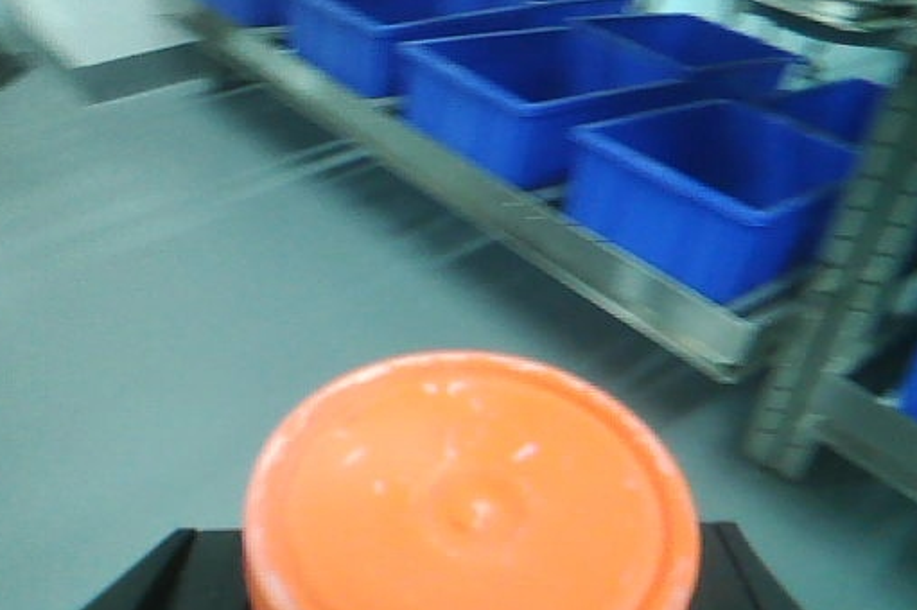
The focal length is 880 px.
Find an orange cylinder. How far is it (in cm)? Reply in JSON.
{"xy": [471, 514], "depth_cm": 10.2}
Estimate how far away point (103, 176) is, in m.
2.162
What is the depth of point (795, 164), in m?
1.556
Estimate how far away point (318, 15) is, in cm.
197.6
